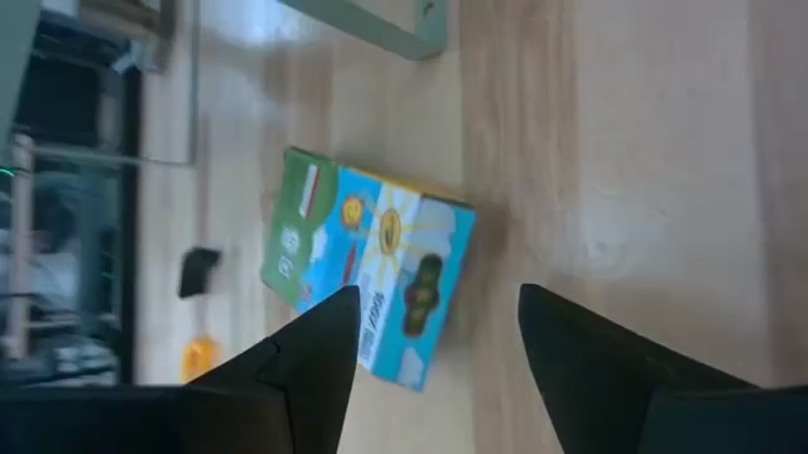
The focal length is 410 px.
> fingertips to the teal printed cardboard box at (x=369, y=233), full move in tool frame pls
Left by 2.5 cm / up by 0.0 cm / forward by 5.2 cm
